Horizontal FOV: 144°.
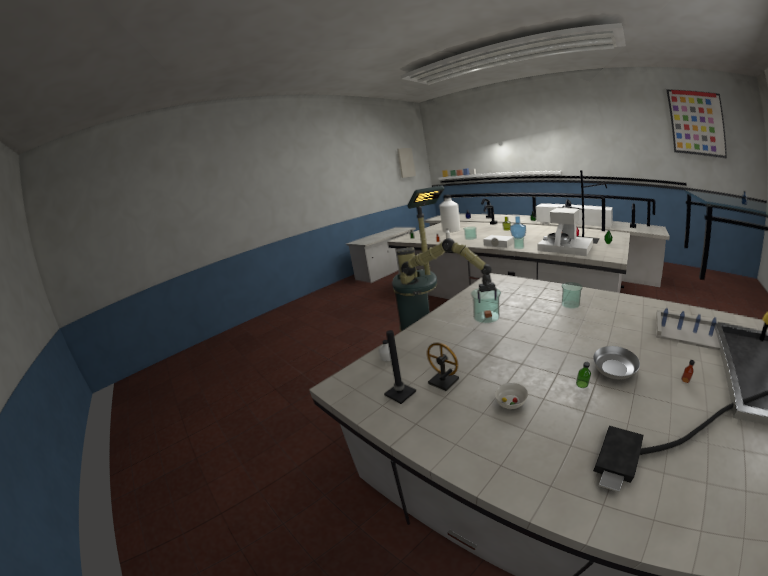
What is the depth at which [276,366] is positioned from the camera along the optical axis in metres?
3.581

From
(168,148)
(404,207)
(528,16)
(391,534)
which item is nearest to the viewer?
(391,534)

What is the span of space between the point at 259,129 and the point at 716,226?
899.0cm

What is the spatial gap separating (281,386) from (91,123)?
481.1 cm

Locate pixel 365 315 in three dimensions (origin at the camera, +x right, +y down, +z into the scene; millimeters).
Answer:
(-281, 418, 4618)

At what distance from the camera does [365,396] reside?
153.1cm

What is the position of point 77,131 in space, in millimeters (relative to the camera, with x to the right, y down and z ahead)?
(-4618, -2358, 2458)

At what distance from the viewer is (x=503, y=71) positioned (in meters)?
4.828

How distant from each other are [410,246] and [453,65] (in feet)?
10.358

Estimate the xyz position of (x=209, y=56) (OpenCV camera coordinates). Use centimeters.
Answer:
(-211.8, -281.0, 251.5)

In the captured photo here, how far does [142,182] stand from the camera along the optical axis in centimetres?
347.8

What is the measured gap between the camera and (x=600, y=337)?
1.564 m

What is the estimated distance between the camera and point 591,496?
0.717 meters

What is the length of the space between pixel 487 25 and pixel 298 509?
18.354ft

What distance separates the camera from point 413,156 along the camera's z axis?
7.514 m

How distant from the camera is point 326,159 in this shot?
5778mm

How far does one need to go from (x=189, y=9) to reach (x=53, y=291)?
167.43 inches

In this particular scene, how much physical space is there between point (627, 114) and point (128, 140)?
8.848 m

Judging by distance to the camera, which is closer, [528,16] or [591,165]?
[528,16]

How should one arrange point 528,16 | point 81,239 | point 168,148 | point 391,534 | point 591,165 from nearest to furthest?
point 391,534 → point 528,16 → point 81,239 → point 168,148 → point 591,165

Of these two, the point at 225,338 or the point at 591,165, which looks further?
the point at 591,165

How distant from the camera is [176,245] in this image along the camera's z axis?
4074mm
